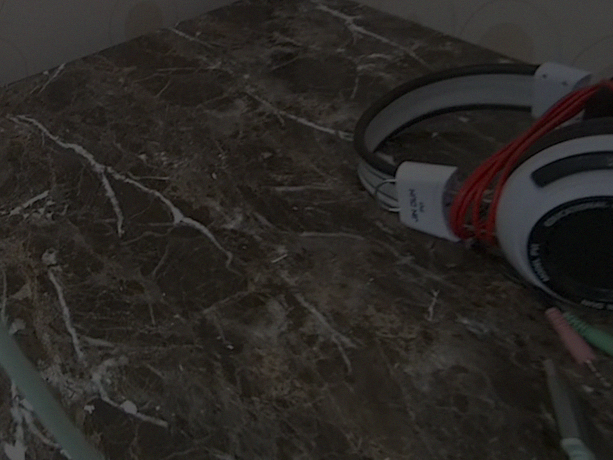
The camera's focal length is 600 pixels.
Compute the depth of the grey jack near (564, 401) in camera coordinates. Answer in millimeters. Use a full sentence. The depth at the grey jack near (564, 401) is 352 millimeters.
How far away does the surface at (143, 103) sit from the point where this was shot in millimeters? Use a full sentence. The surface at (143, 103) lies at roughly 582 millimeters from the camera.
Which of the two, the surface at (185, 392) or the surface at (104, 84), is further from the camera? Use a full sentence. Between the surface at (104, 84) and the surface at (185, 392), the one that lies farther from the camera is the surface at (104, 84).
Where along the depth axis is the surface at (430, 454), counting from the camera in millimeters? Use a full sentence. The surface at (430, 454) sits 338 millimeters from the camera.
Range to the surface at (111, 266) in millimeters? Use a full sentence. The camera sees the surface at (111, 266) at a depth of 413 millimeters.
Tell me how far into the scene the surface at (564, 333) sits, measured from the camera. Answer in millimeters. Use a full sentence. Along the camera's viewing axis, the surface at (564, 333) is 395 millimeters out.
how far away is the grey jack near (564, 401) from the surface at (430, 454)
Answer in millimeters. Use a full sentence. The direct distance between the surface at (430, 454) and the grey jack near (564, 401) works out to 67 millimeters.
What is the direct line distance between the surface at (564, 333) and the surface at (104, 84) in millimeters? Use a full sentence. A straight line from the surface at (564, 333) to the surface at (104, 84) would be 445 millimeters long.
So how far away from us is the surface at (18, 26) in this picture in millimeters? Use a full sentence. Relative to the camera, the surface at (18, 26) sits at a depth of 652 millimeters.
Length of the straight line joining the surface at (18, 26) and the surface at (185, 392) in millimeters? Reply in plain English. Straight-line distance, the surface at (18, 26) to the surface at (185, 392): 515 millimeters.
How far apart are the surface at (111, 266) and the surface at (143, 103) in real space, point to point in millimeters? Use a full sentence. A string stretched from the surface at (111, 266) to the surface at (143, 103) would measure 222 millimeters.
